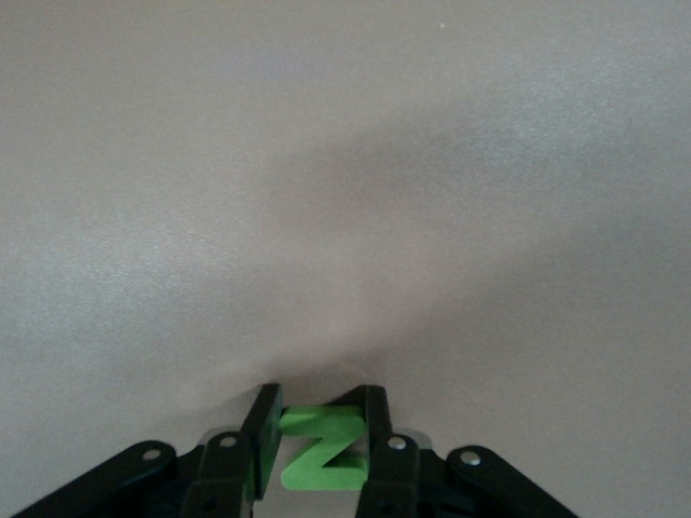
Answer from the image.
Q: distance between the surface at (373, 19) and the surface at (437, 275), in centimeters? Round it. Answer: 9
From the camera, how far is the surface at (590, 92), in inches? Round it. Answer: 6
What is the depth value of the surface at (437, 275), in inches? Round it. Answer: 6
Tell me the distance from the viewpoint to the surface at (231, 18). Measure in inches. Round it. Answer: 6
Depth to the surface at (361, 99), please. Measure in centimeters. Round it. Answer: 15
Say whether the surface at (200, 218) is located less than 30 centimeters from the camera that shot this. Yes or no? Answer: Yes.
